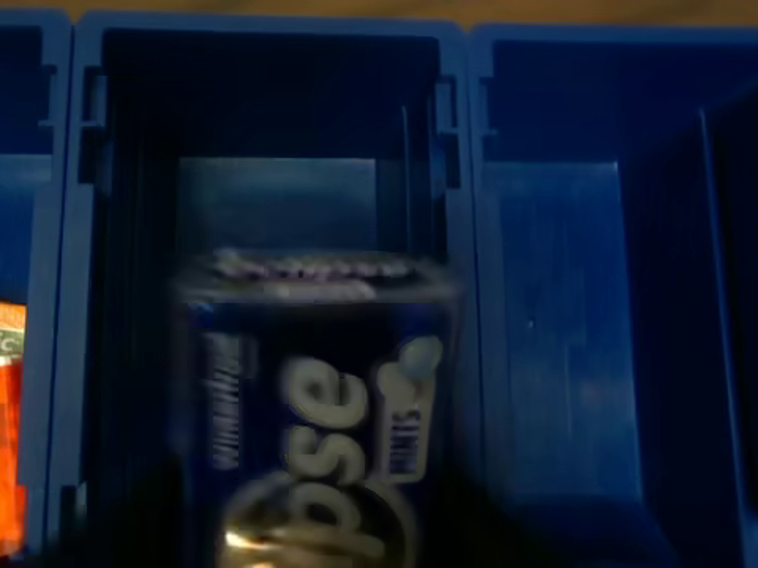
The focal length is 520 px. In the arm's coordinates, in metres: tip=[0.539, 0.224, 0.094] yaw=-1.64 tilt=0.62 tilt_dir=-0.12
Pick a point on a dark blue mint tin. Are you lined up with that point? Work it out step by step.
Dark blue mint tin: pixel (315, 412)
Where the gripper would land if lowered vertically: (312, 447)
Offset right in the picture ≈ -0.001 m
Offset up in the picture ≈ 0.009 m
Picture right, in the arm's axes = (cos(yaw), sin(yaw)) = (cos(-1.64), sin(-1.64)) = (-0.069, -0.998)
Picture up, in the arm's axes = (-sin(yaw), cos(yaw)) = (0.998, -0.069)
Move = offset right × picture right + offset up × picture up = -0.001 × (-0.069, -0.998) + 0.009 × (0.998, -0.069) = (0.009, 0.000) m
New position = tip + move = (0.539, 0.224) + (0.009, 0.000) = (0.548, 0.224) m
Distance to move = √(0.009² + 0.000²) = 0.009 m
Lined up (within 0.02 m)? 0.009 < 0.02, so yes
